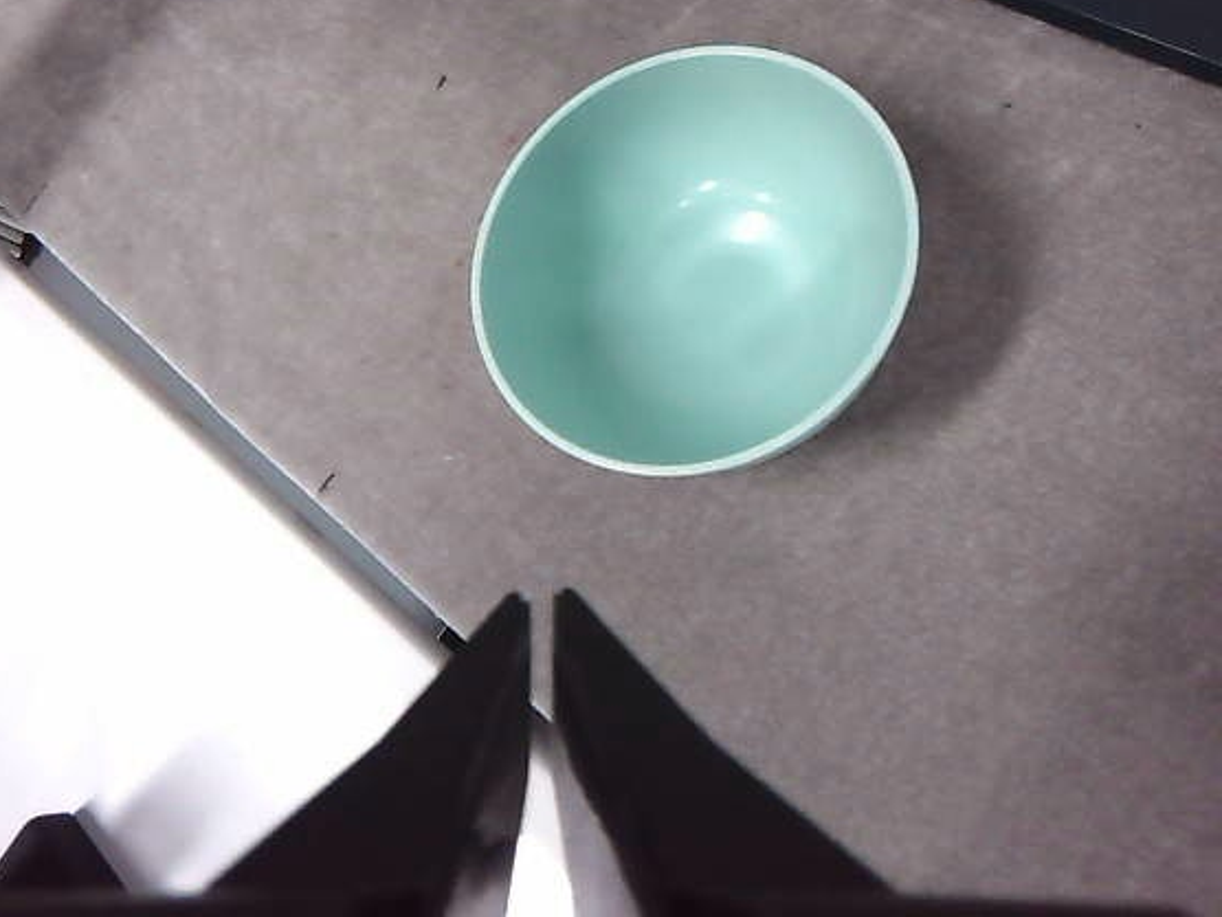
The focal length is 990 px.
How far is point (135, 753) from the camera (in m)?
0.347
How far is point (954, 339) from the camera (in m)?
0.279
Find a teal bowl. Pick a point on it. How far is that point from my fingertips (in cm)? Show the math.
Where the fingertips would meet: pixel (544, 624), depth ≈ 12.3 cm
Teal bowl: pixel (691, 278), depth ≈ 31.1 cm
Forward = object depth − fingertip depth = 31.1 − 12.3 = 18.8 cm
Right of the fingertips ≈ 4.8 cm
Down from the fingertips ≈ -6.4 cm
Distance = √(forward² + right² + down²) = √(18.8² + 4.8² + (-6.4)²) = 20.4 cm
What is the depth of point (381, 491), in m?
0.339
